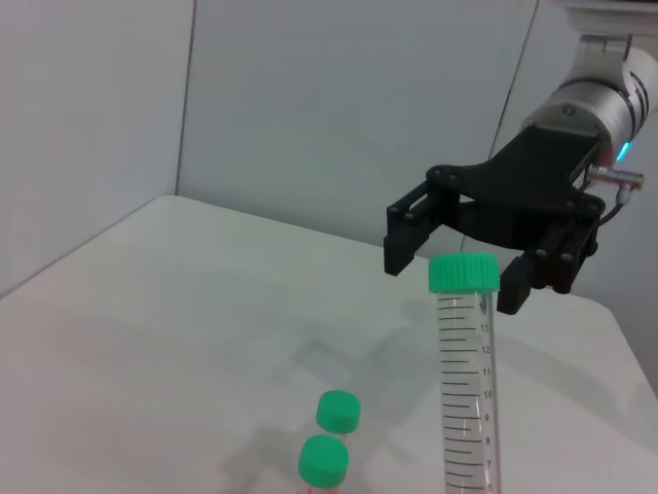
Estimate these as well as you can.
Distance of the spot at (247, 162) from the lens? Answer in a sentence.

The estimated depth of the spot at (247, 162) from the camera is 83.0 cm.

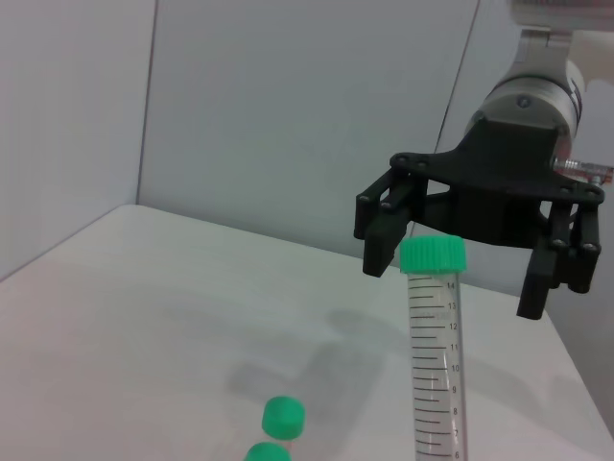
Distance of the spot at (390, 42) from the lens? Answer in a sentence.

The estimated depth of the spot at (390, 42) from the camera is 72.5 cm.

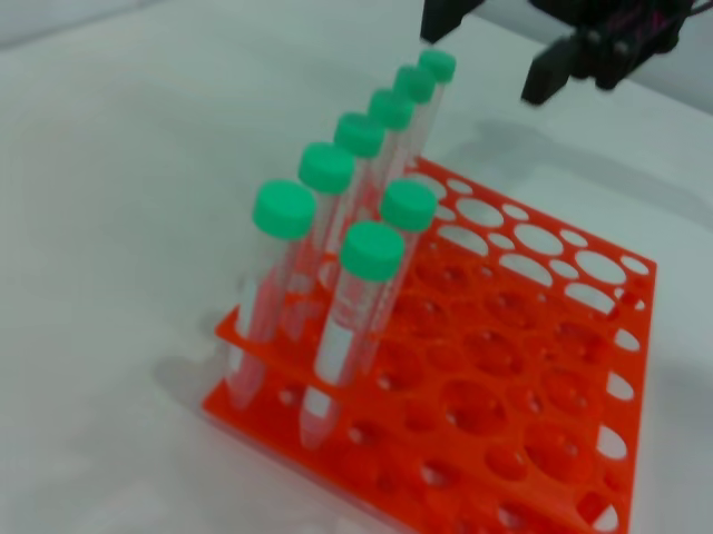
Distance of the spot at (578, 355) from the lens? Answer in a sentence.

The estimated depth of the spot at (578, 355) from the camera is 34.8 cm.

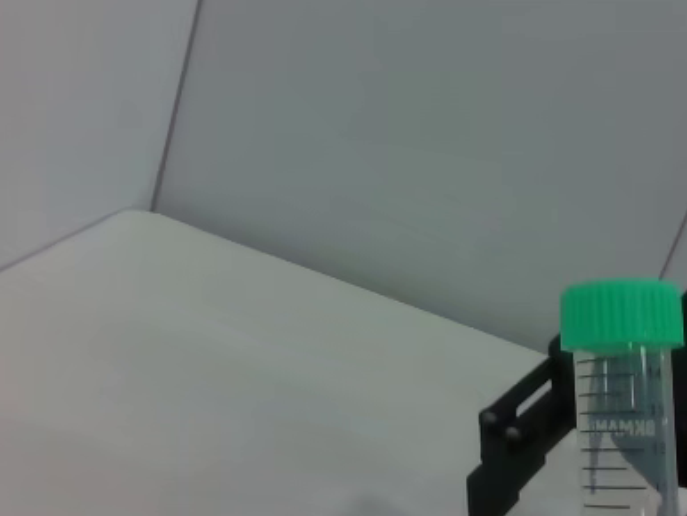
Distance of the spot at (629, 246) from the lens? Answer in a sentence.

The estimated depth of the spot at (629, 246) from the camera is 78.9 cm.

